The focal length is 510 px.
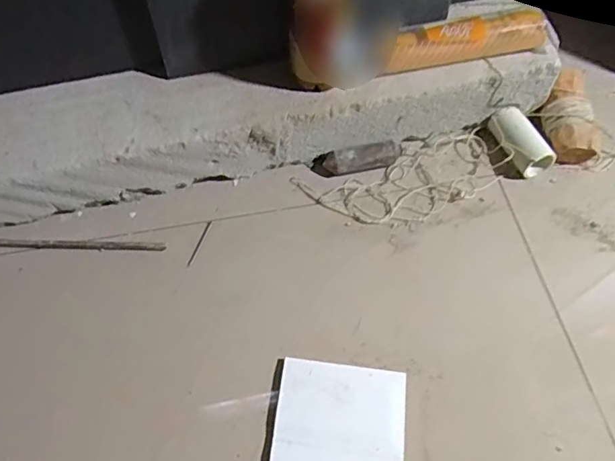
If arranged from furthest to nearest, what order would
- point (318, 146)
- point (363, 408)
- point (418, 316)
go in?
point (318, 146)
point (418, 316)
point (363, 408)

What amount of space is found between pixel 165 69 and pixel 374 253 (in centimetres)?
25.5

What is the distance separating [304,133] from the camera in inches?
18.47

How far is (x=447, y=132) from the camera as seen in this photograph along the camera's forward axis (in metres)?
0.517

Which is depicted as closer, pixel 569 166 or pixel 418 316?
pixel 418 316

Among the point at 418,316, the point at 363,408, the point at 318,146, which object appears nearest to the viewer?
the point at 363,408

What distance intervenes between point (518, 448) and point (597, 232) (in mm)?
208

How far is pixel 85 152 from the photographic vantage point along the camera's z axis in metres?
0.433

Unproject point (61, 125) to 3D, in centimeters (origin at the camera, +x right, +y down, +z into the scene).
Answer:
(-22.2, -9.5, 44.3)

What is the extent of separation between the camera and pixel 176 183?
48.6 cm

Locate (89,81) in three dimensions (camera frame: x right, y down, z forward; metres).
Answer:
(-0.205, -0.140, 0.465)

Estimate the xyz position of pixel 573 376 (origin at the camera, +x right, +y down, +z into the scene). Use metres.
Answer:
(0.209, 0.115, 0.415)

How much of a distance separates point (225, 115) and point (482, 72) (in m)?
0.234

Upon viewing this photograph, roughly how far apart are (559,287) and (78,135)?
43.9 centimetres

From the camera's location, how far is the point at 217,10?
1.403ft

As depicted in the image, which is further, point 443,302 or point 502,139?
point 502,139

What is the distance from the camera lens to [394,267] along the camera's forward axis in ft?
1.510

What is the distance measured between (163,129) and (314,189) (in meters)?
0.154

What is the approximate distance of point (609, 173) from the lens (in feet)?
1.652

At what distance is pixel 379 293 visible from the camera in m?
0.449

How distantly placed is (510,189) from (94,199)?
39.6 centimetres

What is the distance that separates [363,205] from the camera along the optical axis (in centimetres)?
48.9

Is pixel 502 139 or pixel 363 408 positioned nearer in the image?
pixel 363 408
